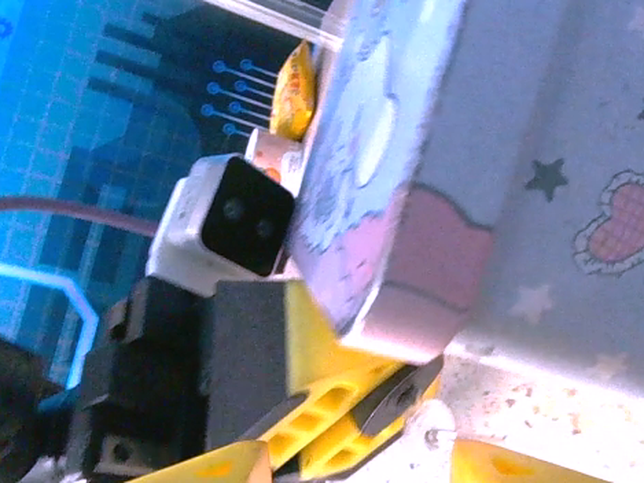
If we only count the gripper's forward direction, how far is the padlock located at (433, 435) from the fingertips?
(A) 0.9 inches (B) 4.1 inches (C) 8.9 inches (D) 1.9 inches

(B) 4.1 inches

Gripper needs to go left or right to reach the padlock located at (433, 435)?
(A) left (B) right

(B) right

